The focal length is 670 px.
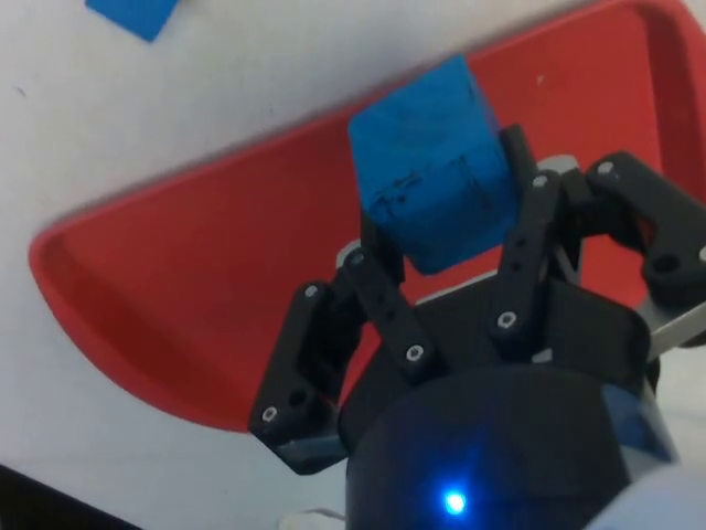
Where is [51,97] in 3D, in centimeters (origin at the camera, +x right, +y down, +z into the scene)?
(-13.7, -8.1, 30.5)

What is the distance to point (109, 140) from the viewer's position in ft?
1.066

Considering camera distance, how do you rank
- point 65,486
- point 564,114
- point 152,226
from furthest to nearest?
1. point 65,486
2. point 152,226
3. point 564,114

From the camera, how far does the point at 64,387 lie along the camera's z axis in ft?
1.594

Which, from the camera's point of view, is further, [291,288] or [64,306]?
[291,288]

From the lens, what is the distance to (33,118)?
1.027ft

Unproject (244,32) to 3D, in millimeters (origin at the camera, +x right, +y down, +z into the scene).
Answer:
(-47, -104, 288)

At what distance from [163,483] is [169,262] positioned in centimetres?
31.5

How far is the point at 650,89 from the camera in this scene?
0.322 metres

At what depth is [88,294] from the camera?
38.8 centimetres

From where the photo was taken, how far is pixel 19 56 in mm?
289

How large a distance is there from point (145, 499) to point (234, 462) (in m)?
0.117

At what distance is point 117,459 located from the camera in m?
0.579

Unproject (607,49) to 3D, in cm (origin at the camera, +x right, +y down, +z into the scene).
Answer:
(11.3, -10.2, 30.4)

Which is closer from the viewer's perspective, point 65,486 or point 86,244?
point 86,244

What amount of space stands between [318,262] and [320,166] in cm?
7.4

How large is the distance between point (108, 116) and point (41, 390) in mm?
257

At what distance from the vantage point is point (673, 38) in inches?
11.61

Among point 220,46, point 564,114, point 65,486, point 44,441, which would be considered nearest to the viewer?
point 220,46

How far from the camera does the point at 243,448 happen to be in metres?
0.583

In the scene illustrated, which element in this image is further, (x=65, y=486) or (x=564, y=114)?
(x=65, y=486)

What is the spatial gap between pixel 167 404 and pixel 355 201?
0.671ft

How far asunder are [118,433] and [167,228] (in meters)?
0.247
